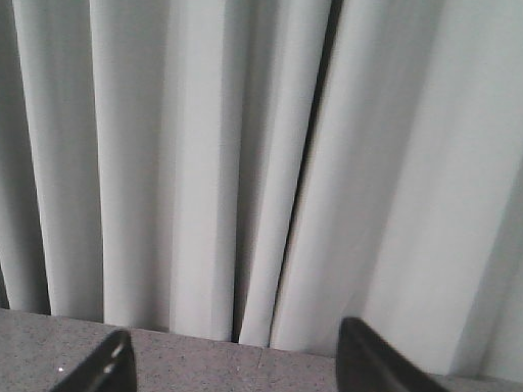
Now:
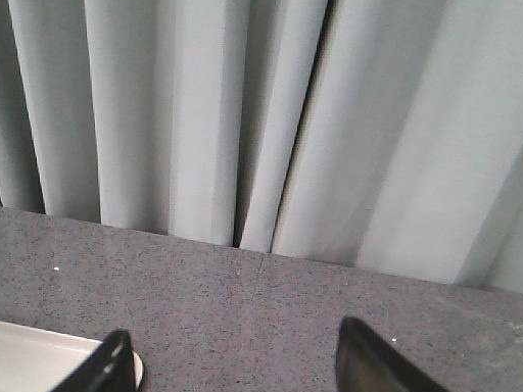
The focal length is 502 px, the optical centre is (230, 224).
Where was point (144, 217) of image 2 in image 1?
[146, 315]
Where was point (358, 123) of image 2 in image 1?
[343, 223]
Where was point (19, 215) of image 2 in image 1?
[26, 317]
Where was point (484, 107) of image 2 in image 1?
[456, 208]
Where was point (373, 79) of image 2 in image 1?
[353, 185]
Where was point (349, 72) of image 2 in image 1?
[331, 180]
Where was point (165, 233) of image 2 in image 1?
[166, 330]
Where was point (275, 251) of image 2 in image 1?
[273, 346]
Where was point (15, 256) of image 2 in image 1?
[21, 358]
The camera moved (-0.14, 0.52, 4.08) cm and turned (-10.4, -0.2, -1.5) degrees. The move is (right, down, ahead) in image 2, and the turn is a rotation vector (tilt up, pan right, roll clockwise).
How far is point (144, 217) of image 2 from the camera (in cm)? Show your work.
Same point in image 1: (146, 315)
Lens distortion: small
With the camera's turn undone = (146, 315) rotated by (10.4, 0.2, 1.5) degrees = (148, 221)
Shift in x = 148 - 144 = 4 px, too small to triangulate
Depth ~ 70.8 cm
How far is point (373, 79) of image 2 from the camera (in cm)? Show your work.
Same point in image 1: (353, 185)
Lens distortion: small
With the camera's turn undone = (353, 185) rotated by (10.4, 0.2, 1.5) degrees = (361, 94)
Shift in y = 94 - 79 = 15 px
Pixels from centre = 94 - 224 = -130 px
Depth = (focal length * move down - pixels from centre * move ahead) / shift = (502 * 0.52 - (-130) * 4.08) / 15 = (261.04 - (-530.4)) / 15 = 791.44 / 15 = 52.8 cm
